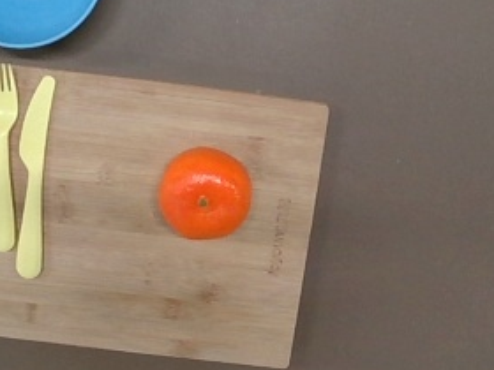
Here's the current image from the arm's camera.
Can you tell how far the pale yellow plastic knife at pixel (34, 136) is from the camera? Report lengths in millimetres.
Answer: Approx. 572 mm.
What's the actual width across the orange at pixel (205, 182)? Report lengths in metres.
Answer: Approx. 0.072 m.
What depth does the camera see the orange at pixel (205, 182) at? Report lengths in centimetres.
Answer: Approx. 52.4 cm.
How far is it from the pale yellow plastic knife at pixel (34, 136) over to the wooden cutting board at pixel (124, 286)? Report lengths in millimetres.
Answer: Approx. 150 mm.
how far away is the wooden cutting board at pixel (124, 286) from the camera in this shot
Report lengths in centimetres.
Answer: Approx. 59.6 cm.
